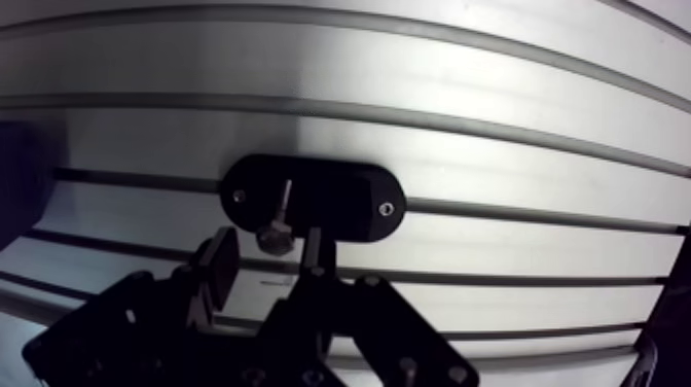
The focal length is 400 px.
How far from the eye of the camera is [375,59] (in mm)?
198

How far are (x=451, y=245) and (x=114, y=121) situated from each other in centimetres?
22.3

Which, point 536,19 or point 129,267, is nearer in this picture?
point 536,19

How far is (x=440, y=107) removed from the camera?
0.207 meters

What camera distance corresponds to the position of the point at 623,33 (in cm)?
18.7

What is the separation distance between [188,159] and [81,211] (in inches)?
3.76

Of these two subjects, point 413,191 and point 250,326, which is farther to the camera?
point 250,326

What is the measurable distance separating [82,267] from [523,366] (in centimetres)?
35.4

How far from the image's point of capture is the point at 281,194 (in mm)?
211

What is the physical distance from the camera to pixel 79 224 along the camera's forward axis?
232mm

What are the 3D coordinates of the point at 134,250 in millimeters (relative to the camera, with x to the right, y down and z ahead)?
(-143, 32, 245)

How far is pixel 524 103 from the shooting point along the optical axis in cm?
20.6

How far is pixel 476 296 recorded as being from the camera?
0.844ft

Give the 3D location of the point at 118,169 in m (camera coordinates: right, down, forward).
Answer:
(-0.139, -0.022, 0.217)

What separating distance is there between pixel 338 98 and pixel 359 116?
0.017 m

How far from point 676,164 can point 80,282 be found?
473 mm

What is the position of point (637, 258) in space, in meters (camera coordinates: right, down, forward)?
(0.240, 0.044, 0.251)

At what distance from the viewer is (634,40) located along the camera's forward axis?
0.188m

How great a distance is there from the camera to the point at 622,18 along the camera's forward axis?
0.601 ft

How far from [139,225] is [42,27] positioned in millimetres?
153

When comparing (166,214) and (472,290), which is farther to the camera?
(472,290)
